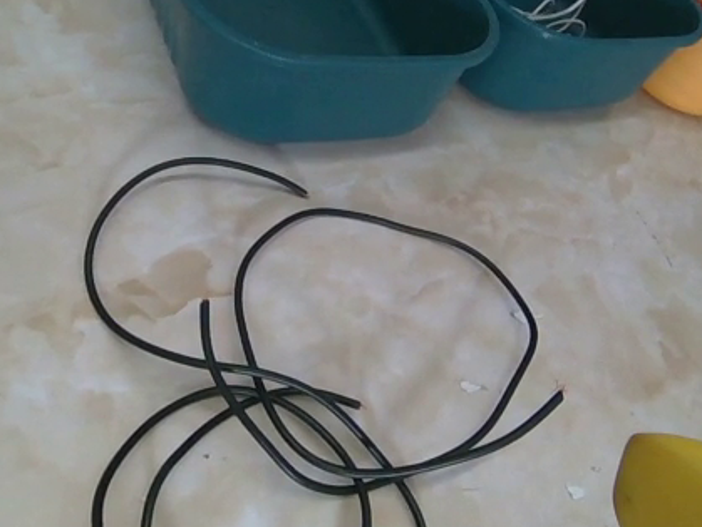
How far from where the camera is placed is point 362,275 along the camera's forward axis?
29.5cm

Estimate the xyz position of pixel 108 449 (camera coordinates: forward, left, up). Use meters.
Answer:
(0.215, 0.081, -0.062)

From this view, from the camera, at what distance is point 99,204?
26.7 cm

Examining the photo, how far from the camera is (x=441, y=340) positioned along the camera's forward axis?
290 mm

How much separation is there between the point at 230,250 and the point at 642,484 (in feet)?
0.680

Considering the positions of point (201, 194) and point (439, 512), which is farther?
point (201, 194)

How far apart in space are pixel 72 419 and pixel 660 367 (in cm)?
26.2

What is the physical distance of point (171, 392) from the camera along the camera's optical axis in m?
0.234

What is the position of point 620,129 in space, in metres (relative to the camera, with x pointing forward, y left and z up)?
(0.438, -0.173, 0.087)

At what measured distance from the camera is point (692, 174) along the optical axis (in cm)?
43.5

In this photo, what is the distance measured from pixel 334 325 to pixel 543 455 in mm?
98

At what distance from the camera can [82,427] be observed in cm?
21.6

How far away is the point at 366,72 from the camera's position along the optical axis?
27.6 centimetres

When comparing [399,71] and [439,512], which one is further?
[399,71]

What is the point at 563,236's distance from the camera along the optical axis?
35.8cm

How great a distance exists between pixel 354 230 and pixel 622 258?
152 millimetres

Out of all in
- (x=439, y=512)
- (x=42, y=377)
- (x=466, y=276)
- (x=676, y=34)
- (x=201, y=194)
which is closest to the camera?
(x=42, y=377)
